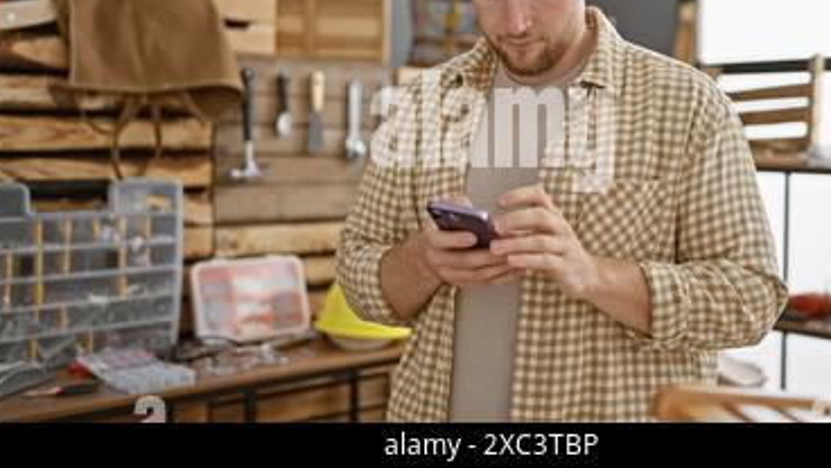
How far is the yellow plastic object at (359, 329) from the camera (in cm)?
268.6
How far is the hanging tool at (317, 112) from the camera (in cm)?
291.4
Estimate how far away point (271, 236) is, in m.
2.859
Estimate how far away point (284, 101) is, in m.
2.857
